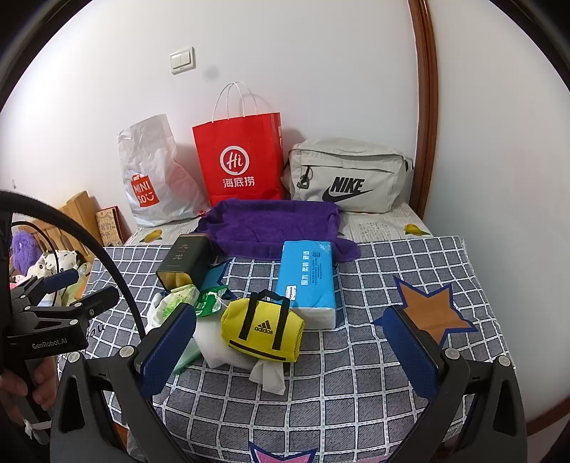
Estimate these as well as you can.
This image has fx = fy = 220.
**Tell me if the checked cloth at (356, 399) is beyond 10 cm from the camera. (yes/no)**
yes

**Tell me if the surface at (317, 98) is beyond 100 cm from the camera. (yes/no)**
no

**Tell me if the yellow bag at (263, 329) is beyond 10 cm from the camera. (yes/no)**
yes

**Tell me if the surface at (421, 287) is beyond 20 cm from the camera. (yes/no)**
yes

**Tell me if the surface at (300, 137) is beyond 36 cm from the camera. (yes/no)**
yes

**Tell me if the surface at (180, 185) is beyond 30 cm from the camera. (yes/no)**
yes

